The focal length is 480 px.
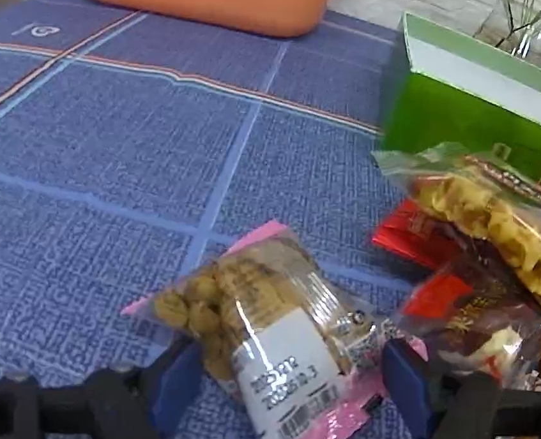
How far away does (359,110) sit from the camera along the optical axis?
14.50 inches

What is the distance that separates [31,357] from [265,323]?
8.5cm

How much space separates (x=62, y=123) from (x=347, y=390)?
22.4 centimetres

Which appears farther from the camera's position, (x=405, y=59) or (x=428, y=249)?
(x=405, y=59)

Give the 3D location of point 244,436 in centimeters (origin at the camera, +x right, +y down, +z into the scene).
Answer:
(-0.9, 7.1, 14.5)

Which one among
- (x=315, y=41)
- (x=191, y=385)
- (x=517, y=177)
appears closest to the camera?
(x=191, y=385)

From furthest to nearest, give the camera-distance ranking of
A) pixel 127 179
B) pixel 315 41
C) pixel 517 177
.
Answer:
pixel 315 41 → pixel 127 179 → pixel 517 177

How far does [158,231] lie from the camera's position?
0.211m

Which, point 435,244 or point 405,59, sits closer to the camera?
point 435,244

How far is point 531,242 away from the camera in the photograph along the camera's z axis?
0.544 ft

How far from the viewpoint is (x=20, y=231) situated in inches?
7.52

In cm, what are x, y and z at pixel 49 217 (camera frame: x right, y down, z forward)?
(-10.1, -0.1, 20.1)

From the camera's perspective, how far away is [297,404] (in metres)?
0.129

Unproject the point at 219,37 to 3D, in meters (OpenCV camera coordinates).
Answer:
(-0.051, -0.175, 0.435)

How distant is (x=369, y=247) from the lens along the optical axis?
236 mm

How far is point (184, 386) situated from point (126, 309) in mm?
67

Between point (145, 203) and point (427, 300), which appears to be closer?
point (427, 300)

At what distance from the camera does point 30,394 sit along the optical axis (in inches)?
3.28

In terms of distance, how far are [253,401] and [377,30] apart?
1.987 ft

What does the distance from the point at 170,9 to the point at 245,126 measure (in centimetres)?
23.2

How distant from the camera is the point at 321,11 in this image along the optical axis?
471 mm

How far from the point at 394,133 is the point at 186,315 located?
18.7cm

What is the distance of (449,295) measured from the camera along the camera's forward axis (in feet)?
0.594
